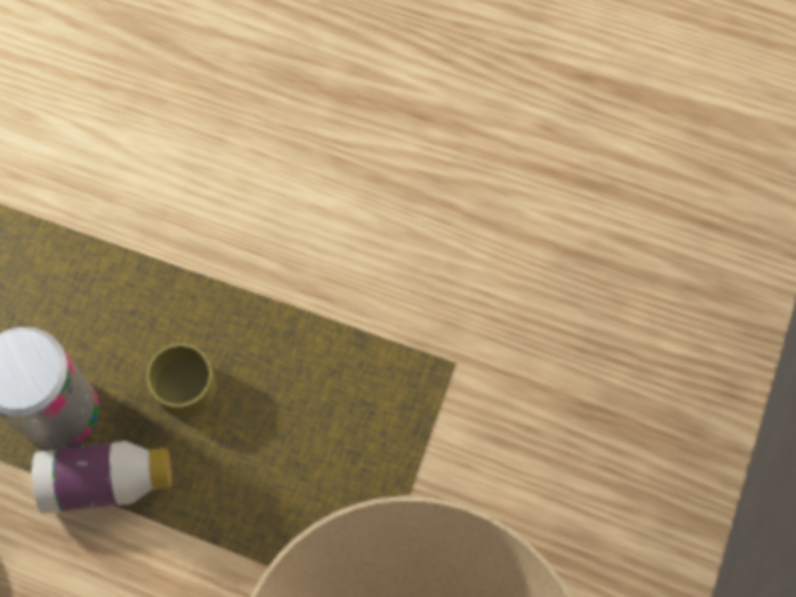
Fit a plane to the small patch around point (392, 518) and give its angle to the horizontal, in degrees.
76
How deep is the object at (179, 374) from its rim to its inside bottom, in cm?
3
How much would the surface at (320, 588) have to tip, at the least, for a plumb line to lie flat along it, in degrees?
31
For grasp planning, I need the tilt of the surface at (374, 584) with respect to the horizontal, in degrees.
53
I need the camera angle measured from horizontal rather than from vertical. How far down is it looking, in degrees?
70
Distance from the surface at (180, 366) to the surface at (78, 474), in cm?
12
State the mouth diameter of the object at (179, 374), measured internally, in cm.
5
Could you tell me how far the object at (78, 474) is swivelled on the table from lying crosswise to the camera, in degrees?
8
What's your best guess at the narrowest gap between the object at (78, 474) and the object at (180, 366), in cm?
3
